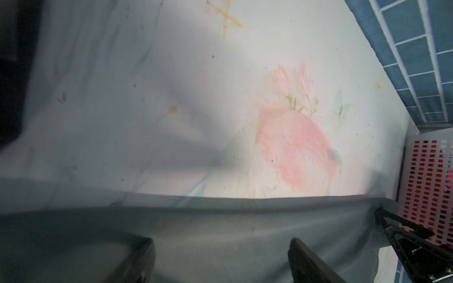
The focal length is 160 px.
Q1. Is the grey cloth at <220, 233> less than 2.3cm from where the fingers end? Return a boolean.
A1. false

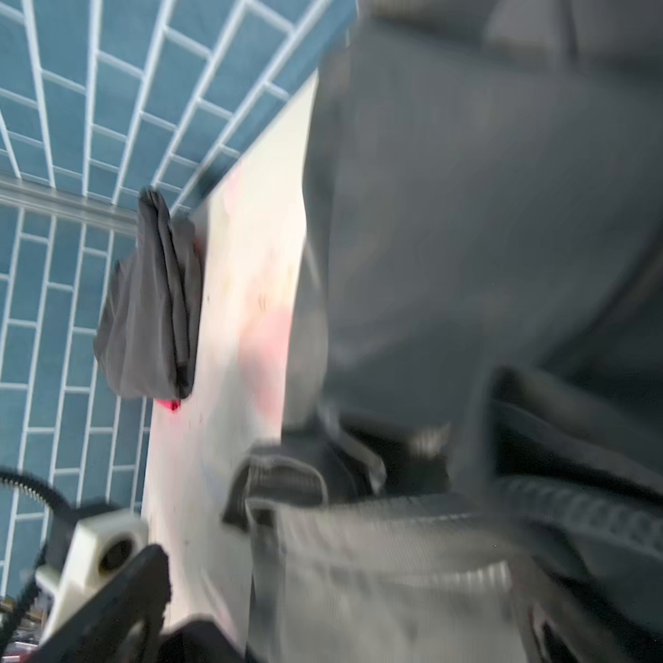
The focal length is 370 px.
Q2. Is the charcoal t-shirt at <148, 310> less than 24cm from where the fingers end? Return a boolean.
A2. false

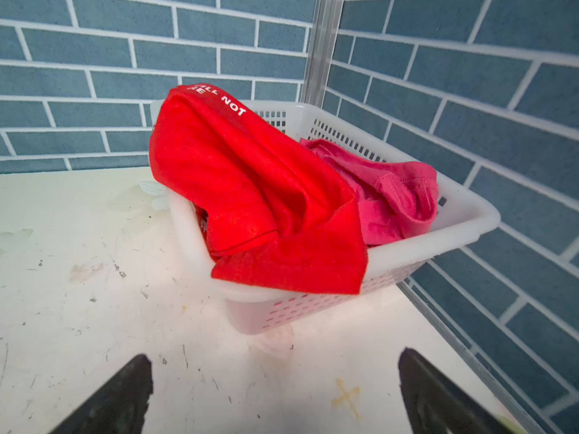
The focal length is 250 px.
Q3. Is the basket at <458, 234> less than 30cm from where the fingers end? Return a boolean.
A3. true

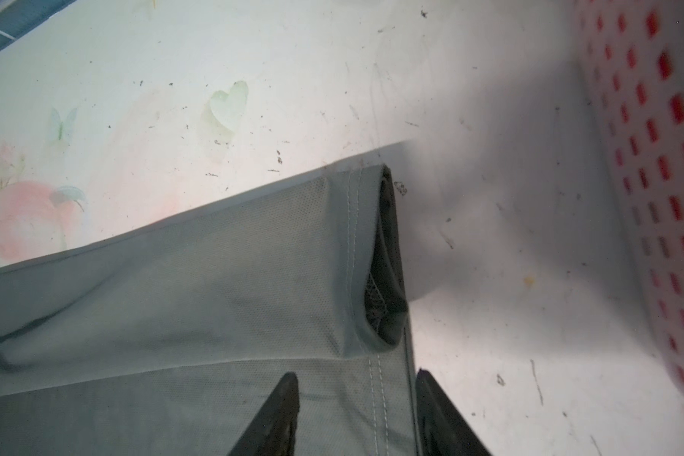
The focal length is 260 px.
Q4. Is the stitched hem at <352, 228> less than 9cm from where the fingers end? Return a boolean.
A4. true

